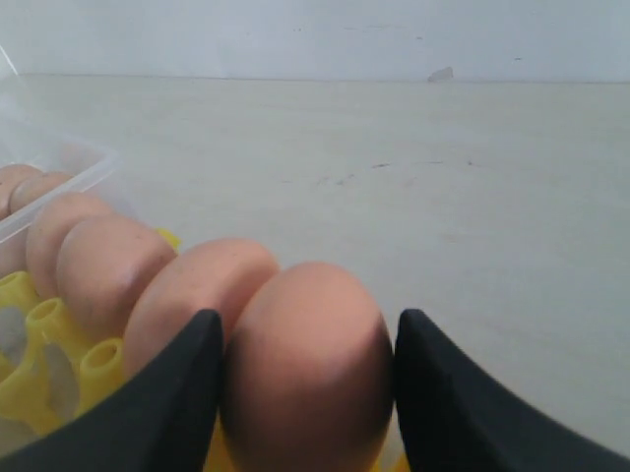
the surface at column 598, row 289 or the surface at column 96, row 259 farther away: The surface at column 598, row 289.
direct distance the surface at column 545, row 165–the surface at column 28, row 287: 25.9cm.
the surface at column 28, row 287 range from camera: 21.1cm.
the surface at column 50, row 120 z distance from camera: 57.5cm.
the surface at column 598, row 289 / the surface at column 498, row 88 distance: 20.0cm.
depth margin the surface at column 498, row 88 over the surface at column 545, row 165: 8.6cm.
